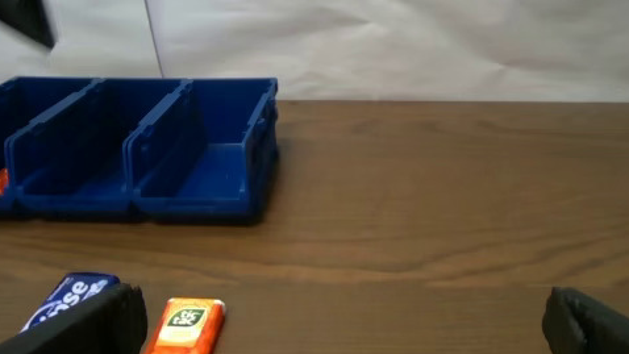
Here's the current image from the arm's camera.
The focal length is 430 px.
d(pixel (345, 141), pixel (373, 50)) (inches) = 5.4
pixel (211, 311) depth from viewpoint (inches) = 11.5
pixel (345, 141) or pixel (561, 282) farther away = pixel (345, 141)
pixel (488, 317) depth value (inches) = 11.5
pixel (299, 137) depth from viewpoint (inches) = 20.7
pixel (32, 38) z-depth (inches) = 11.9
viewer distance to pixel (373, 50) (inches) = 21.9
